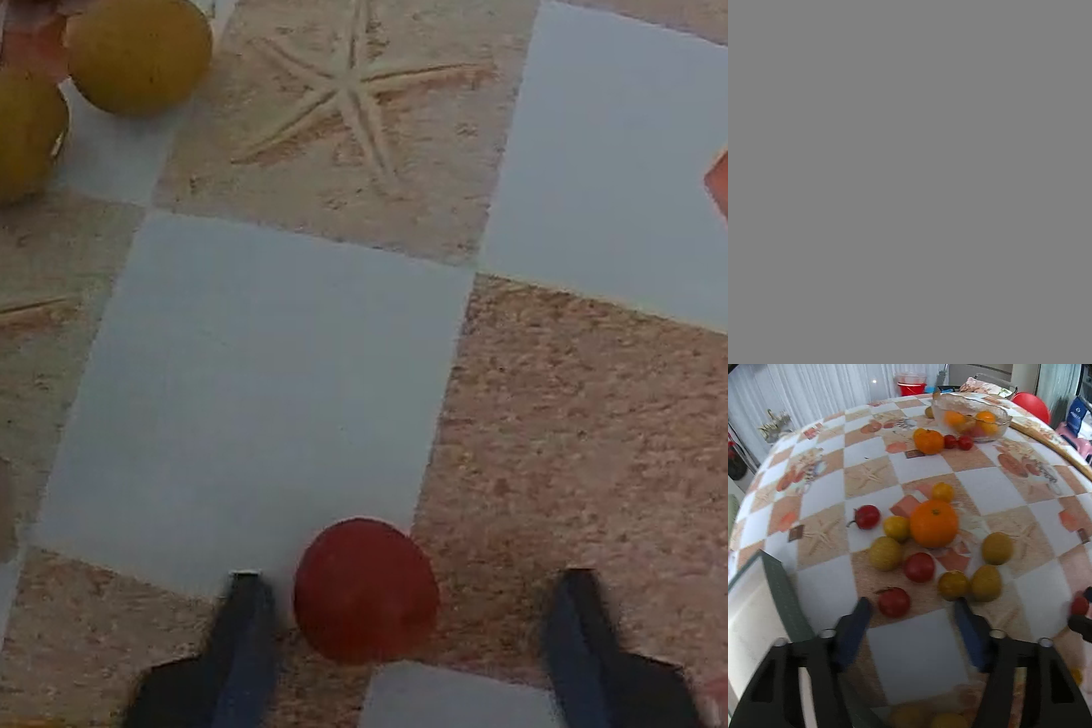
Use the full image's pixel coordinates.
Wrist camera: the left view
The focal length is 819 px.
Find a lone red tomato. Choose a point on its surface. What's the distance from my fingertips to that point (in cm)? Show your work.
Where the fingertips would meet: at (414, 617), depth ≈ 12.9 cm
Lone red tomato: at (366, 606), depth ≈ 11.1 cm
Ahead = object depth - fingertip depth = 11.1 - 12.9 = -1.8 cm
Right of the fingertips ≈ -0.7 cm
Down from the fingertips ≈ -0.7 cm
Total distance = √(ahead² + right² + down²) = √((-1.8)² + (-0.7)² + (-0.7)²) = 2.1 cm
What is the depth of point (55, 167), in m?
0.150
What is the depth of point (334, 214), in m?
0.144
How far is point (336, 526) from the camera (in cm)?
11.7
